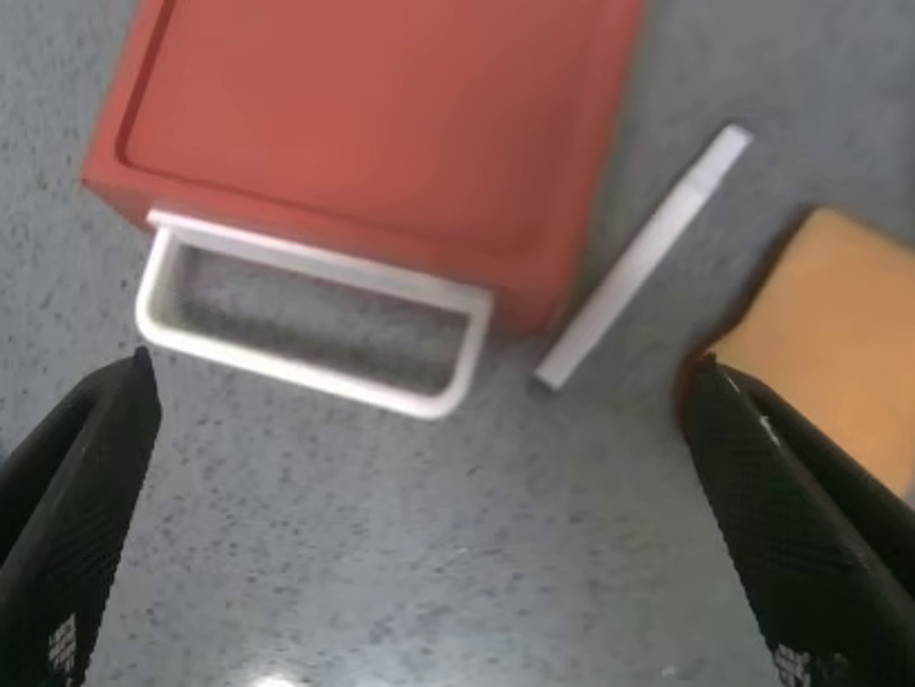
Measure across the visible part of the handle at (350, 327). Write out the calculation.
Real size ≈ 14.9 cm
Edges: (145, 274), (478, 360)
Apparent size = √((478 − 145)² + (360 − 274)²) = 344 px
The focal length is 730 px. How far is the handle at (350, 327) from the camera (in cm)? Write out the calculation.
Depth = focal length × real size ÷ apparent size = 730 × 14.9 ÷ 344 = 31.6 cm
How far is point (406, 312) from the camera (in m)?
0.344
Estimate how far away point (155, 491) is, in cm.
35.2
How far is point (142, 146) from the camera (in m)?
0.292
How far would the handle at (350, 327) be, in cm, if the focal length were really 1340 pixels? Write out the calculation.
Depth = focal length × real size ÷ apparent size = 1340 × 14.9 ÷ 344 = 58.0 cm
